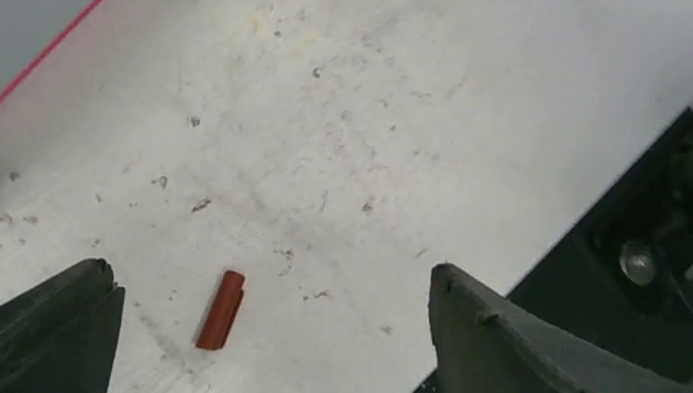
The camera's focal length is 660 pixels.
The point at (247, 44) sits 36 cm from the camera.
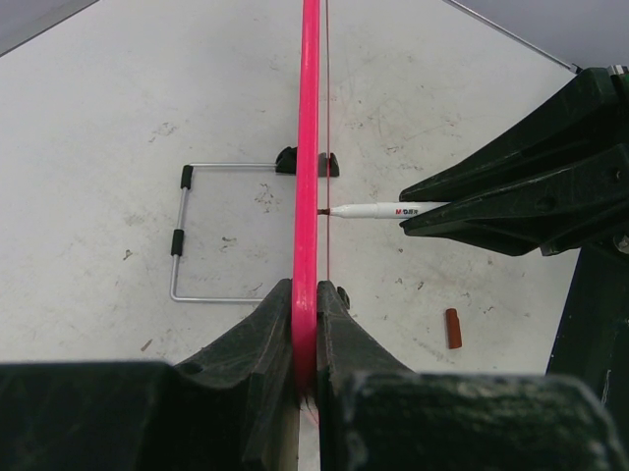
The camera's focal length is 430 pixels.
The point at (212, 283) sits 41 cm from the camera.
